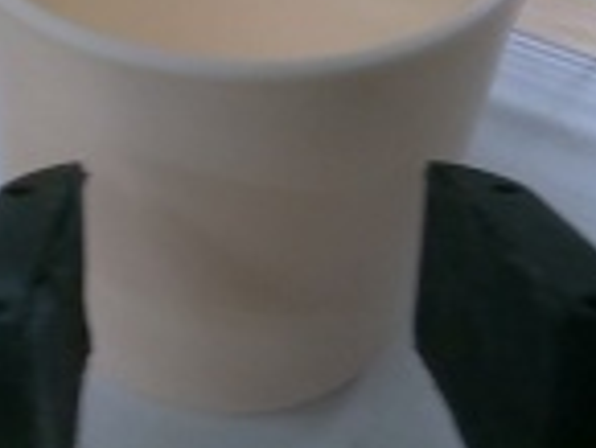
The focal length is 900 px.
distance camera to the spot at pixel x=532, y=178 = 21.5 centimetres
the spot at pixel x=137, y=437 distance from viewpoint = 16.6 centimetres
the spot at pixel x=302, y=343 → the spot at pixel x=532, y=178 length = 9.3 centimetres
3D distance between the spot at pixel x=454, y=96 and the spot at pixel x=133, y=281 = 5.1 centimetres
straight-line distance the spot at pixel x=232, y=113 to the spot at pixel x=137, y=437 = 9.7 centimetres
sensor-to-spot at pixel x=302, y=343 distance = 14.5 centimetres
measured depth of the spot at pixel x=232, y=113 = 8.7 centimetres
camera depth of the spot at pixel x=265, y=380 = 15.9 centimetres
